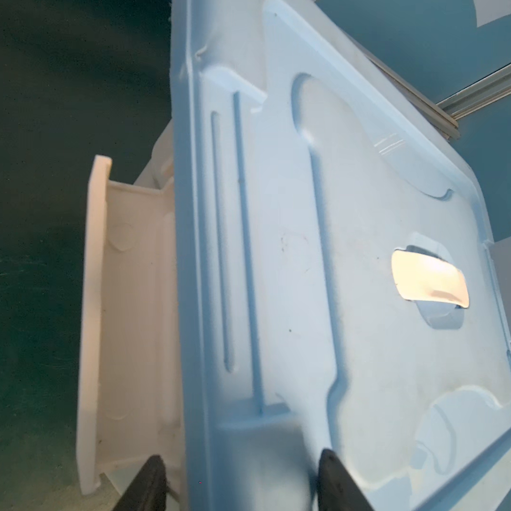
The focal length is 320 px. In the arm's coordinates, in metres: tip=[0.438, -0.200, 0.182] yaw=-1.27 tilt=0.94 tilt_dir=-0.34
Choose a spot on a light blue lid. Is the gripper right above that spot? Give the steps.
Light blue lid: at (319, 178)
Where the gripper would land: (239, 453)
Error right in the picture ≈ 0.037 m
Error up in the picture ≈ 0.092 m
Picture right, in the arm's axes = (cos(yaw), sin(yaw)) = (cos(-1.27), sin(-1.27)) = (0.296, -0.955)
Picture up, in the arm's axes = (-sin(yaw), cos(yaw)) = (0.955, 0.296)
Move = error right * picture right + error up * picture up = 0.037 * (0.296, -0.955) + 0.092 * (0.955, 0.296) = (0.099, -0.008) m
New position = tip + move = (0.438, -0.200) + (0.099, -0.008) = (0.537, -0.208) m
Length of the move = sqrt(0.099^2 + (-0.008)^2) = 0.099 m
Lined up (within 0.02 m)? 0.099 >= 0.02, so no
